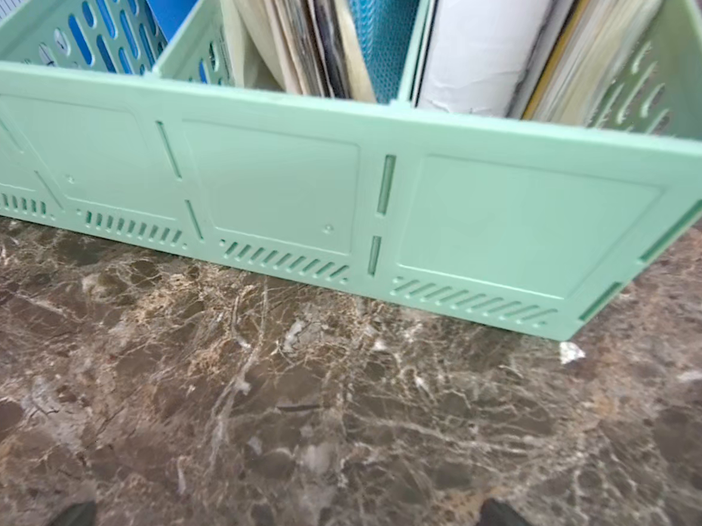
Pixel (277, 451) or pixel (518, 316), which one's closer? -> pixel (277, 451)
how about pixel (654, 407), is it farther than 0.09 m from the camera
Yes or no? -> Yes
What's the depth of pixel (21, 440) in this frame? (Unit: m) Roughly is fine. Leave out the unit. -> 0.14
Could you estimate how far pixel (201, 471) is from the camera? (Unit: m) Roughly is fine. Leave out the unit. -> 0.14
